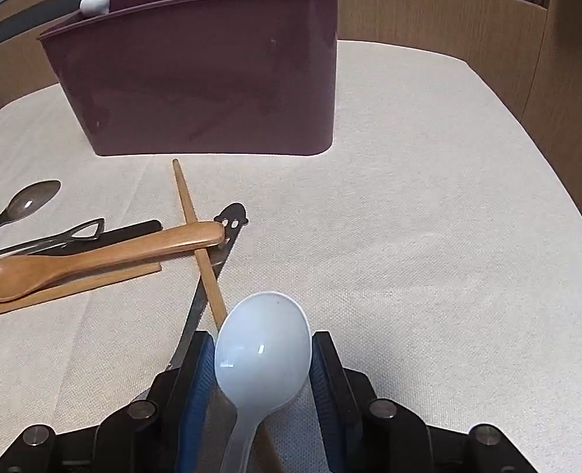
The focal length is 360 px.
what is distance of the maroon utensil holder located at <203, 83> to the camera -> 18.3 centimeters
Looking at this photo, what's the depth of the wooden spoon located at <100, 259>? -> 15.9 centimeters
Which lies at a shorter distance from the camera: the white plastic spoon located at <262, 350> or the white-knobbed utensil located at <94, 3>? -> the white plastic spoon
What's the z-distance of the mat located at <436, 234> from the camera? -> 17.2 centimeters
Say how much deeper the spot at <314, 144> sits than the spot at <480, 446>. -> 15.0 centimeters
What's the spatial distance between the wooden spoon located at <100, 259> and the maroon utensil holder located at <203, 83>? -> 11.0 centimeters
